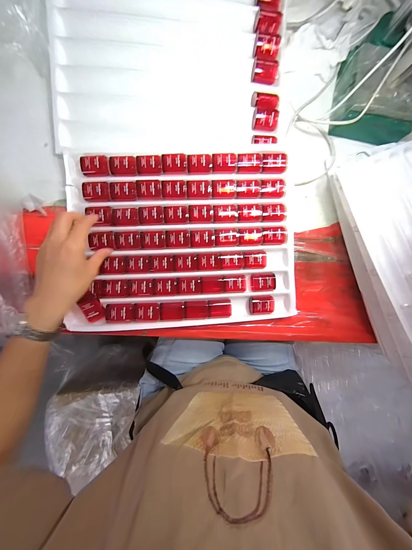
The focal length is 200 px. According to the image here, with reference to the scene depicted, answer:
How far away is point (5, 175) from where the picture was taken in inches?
12.29

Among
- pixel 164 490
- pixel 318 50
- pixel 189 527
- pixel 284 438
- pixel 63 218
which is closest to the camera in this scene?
pixel 189 527

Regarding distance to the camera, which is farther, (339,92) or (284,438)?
(339,92)

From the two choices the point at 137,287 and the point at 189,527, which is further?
the point at 137,287

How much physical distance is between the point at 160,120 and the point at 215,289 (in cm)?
34.9

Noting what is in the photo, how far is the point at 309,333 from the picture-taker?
378 millimetres

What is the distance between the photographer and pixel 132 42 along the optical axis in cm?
37.0

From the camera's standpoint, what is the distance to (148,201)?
0.34 meters

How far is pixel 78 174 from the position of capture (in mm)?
348

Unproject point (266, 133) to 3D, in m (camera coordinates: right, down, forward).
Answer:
(0.110, -0.255, 0.361)

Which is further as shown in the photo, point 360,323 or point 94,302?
point 360,323

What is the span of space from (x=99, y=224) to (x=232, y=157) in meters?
0.25

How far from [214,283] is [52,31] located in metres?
0.48

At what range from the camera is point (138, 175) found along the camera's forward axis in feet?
1.12

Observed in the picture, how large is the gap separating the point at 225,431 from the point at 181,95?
56.9 centimetres

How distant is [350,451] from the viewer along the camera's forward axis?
1.947 feet

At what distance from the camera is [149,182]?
0.34 metres

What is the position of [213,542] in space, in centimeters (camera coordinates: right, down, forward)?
(0.6, 19.9, 14.9)

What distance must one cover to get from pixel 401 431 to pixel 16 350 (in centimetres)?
86.9

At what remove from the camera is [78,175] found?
1.140ft

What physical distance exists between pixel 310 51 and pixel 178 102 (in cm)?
25.1

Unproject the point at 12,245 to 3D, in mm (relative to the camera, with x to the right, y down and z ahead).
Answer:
(-294, -45, 303)

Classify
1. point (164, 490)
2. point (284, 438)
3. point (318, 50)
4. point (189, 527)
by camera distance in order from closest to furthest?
point (189, 527), point (164, 490), point (284, 438), point (318, 50)
